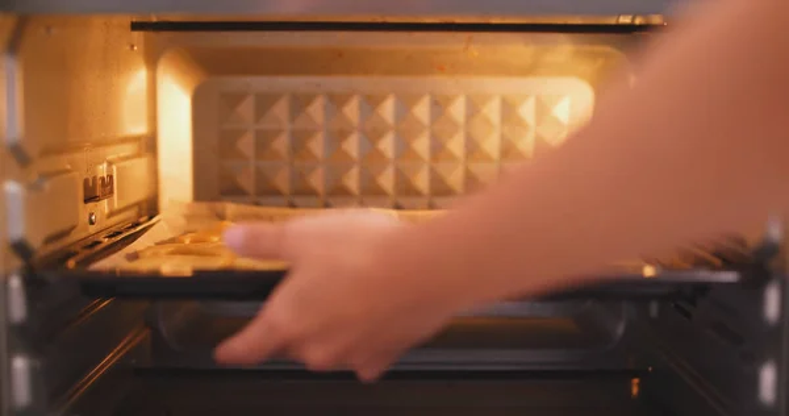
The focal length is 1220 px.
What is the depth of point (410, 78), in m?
0.835
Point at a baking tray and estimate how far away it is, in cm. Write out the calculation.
Pixel: (255, 282)
Endpoints: (40, 266), (760, 271)
Size in the image = sqrt((760 - 40)^2 + (271 - 266)^2) = 720 px
Real size ≈ 39.6 cm
Depth = focal length * real size / size in the image = 1220 * 39.6 / 720 = 67.1 cm
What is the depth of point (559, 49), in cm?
81.1
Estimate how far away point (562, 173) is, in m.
0.502
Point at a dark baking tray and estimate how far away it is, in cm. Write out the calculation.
Pixel: (267, 282)
Endpoints: (30, 271), (756, 277)
Size in the image = sqrt((756 - 30)^2 + (277 - 271)^2) = 726 px
Real size ≈ 39.4 cm
Depth = focal length * real size / size in the image = 1220 * 39.4 / 726 = 66.2 cm
